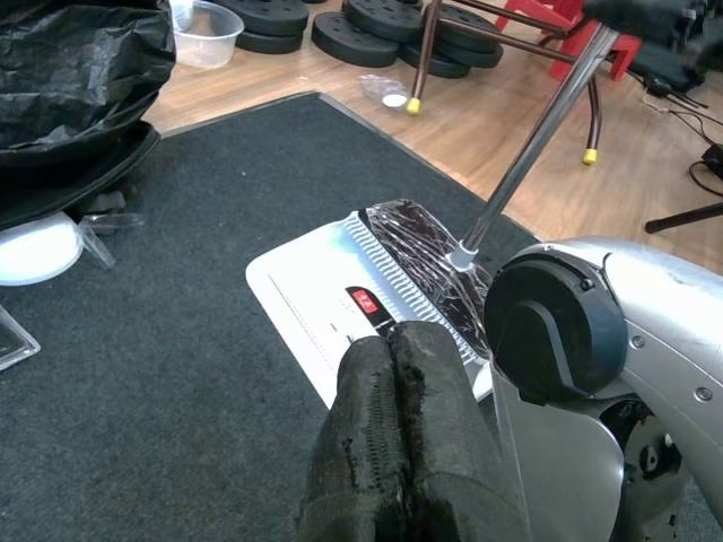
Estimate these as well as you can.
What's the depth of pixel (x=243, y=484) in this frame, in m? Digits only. 0.370
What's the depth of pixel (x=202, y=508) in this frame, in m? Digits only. 0.351
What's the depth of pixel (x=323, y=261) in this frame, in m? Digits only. 0.556
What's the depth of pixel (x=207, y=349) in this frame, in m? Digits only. 0.443
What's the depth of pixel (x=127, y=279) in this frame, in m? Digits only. 0.475
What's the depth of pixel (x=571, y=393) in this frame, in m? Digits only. 0.239
